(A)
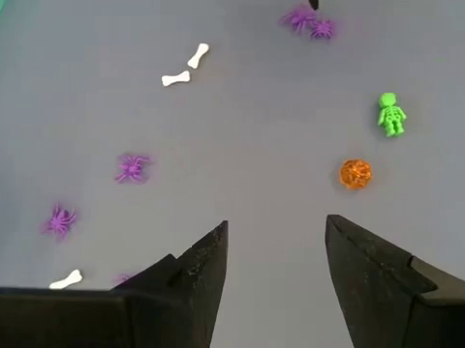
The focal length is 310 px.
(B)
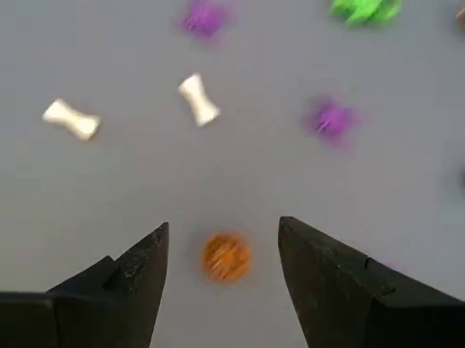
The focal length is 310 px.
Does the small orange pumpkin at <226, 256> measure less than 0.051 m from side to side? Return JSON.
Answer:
{"estimate": true}
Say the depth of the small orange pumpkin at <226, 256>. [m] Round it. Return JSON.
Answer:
{"estimate_m": 0.15}
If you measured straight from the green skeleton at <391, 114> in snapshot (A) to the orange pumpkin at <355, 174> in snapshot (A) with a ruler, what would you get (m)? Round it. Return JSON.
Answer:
{"estimate_m": 0.06}
